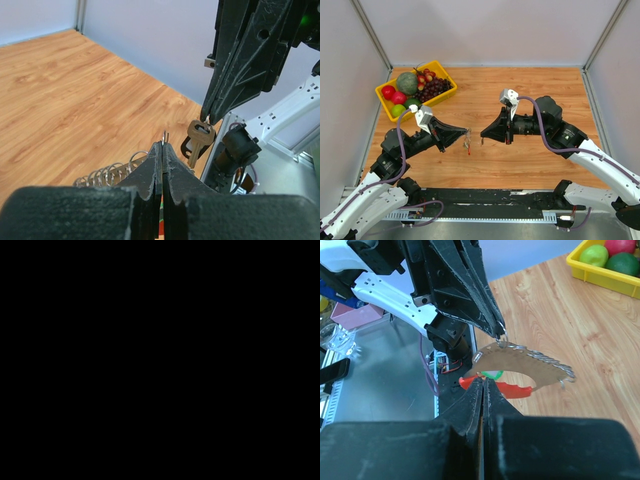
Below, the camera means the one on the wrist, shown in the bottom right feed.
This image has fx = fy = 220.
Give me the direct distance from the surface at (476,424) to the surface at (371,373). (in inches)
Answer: approx. 27.6 inches
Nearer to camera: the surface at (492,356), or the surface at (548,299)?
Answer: the surface at (492,356)
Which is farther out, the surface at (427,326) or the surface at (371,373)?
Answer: the surface at (371,373)
